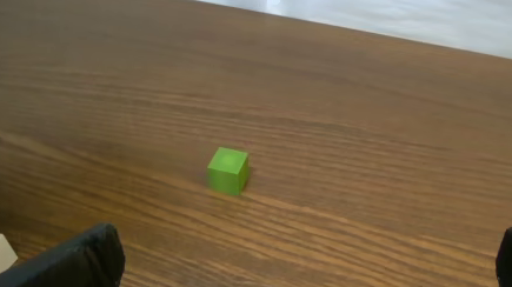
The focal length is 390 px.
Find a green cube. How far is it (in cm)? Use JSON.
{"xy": [230, 164], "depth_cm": 32.0}
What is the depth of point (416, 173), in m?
0.371
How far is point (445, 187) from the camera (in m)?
0.360
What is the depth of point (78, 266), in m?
0.080
